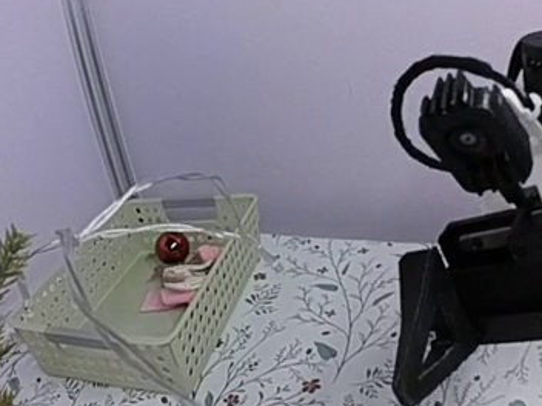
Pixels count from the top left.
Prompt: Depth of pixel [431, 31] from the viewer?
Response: Approx. 594 mm.

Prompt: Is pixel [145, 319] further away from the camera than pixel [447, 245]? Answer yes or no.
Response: Yes.

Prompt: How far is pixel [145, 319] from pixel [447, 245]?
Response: Approx. 438 mm.

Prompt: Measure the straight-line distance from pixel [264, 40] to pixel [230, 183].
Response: Approx. 242 mm.

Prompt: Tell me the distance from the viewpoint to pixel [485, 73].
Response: Approx. 206 mm.

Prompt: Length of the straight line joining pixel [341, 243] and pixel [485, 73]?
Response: Approx. 502 mm.

